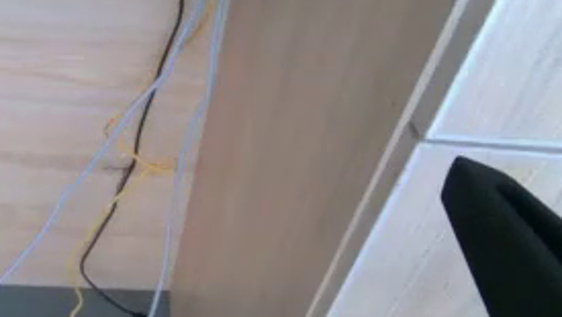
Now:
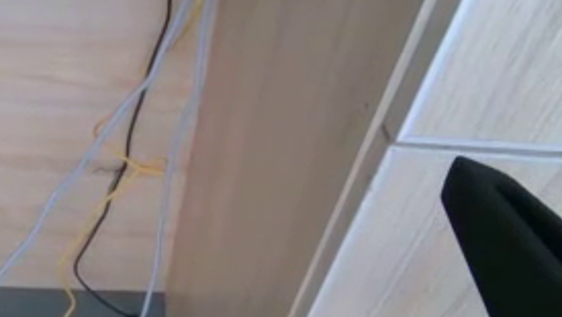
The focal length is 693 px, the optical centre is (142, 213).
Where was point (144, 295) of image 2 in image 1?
[152, 294]
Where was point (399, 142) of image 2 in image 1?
[428, 139]
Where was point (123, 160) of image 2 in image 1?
[132, 158]
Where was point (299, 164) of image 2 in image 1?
[318, 162]
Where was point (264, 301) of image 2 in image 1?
[280, 297]
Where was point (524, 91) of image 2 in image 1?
[552, 89]
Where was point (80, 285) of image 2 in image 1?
[87, 283]
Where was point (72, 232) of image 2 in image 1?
[79, 230]
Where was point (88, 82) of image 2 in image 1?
[99, 81]
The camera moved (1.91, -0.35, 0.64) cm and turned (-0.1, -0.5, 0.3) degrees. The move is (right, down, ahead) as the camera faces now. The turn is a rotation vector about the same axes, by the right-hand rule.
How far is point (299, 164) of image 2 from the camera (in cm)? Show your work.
Same point in image 1: (318, 162)
Lens distortion: small
With the camera's turn undone = (318, 162) rotated by (0.1, 0.5, -0.3) degrees = (324, 160)
Disparity in x = 324 - 299 = 25 px
Pixels from centre = 324 - 142 = 182 px
Depth = (focal length · move right - pixels from centre · move ahead) / disparity = (693 · 1.91 - 182 · 0.64) / 25 = (1323.63 - 116.48) / 25 = 1207.15 / 25 = 48.3 cm
